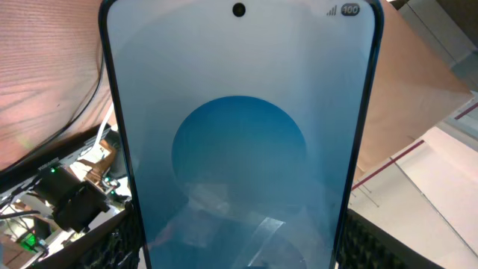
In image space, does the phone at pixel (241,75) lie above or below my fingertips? above
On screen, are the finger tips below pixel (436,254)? no
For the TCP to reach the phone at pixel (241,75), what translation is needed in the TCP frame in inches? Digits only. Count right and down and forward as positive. (0.0, -2.2, 0.0)
